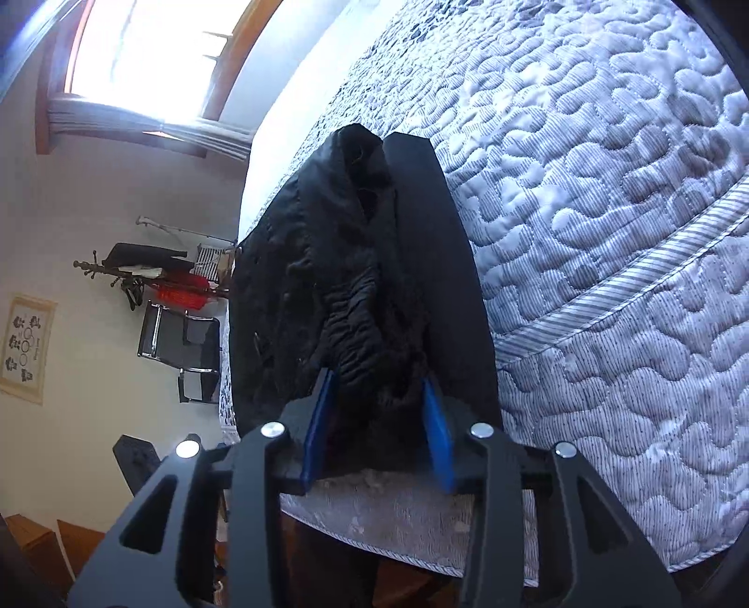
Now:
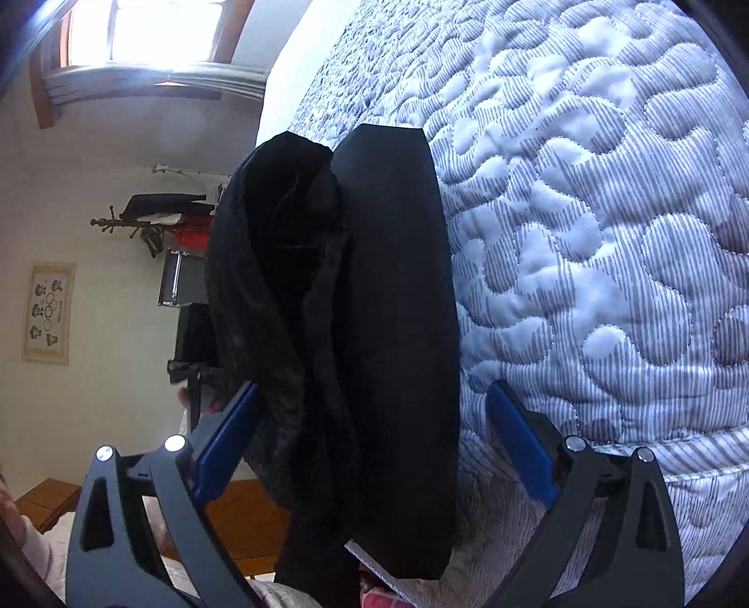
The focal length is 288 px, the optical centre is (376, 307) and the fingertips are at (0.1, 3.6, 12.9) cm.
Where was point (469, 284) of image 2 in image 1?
[472, 223]
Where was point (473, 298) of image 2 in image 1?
[476, 230]
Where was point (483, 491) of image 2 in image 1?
[516, 376]
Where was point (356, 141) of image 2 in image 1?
[390, 142]
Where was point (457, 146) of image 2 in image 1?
[452, 150]
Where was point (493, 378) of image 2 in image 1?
[499, 279]
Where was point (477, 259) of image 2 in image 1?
[474, 207]
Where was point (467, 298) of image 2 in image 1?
[472, 232]
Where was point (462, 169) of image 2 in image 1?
[457, 161]
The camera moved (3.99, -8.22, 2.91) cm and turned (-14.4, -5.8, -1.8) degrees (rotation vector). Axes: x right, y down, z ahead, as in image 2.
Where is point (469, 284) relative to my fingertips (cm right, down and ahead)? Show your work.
In image 1: (472, 223)
Lens distortion: small
Without the rotation = (472, 223) rotated by (14.4, 5.8, 1.8) degrees = (524, 134)
Disparity in y = 134 − 284 = -150 px
Pixels from centre = 134 − 307 = -173 px
Depth = (focal length × move down − pixels from centre × move ahead) / disparity = (288 × (-8.22) − (-173) × 2.91) / (-150) = (-2367.36 − (-503.43)) / (-150) = -1863.93 / (-150) = 12.4 cm
Right of the camera ≈ 4.2 cm
Down from the camera ≈ -1.0 cm
Offset = (right, down, depth) − fingertips = (4.2, -1.0, 12.4) − (0.1, 3.6, 12.9) = (4.1, -4.6, -0.5) cm
Would closing now pinch that exact spot? no
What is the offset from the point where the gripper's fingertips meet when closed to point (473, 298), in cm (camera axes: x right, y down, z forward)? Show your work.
In image 1: (476, 230)
Lens distortion: small
Without the rotation = (476, 230) rotated by (14.4, 5.8, 1.8) degrees = (527, 143)
Disparity in y = 143 − 298 = -155 px
Pixels from centre = 143 − 307 = -164 px
Depth = (focal length × move down − pixels from centre × move ahead) / disparity = (288 × (-8.22) − (-164) × 2.91) / (-155) = (-2367.36 − (-477.24)) / (-155) = -1890.12 / (-155) = 12.2 cm
Right of the camera ≈ 4.3 cm
Down from the camera ≈ -0.4 cm
Offset = (right, down, depth) − fingertips = (4.3, -0.4, 12.2) − (0.1, 3.6, 12.9) = (4.2, -4.0, -0.7) cm
Would closing now pinch that exact spot? no
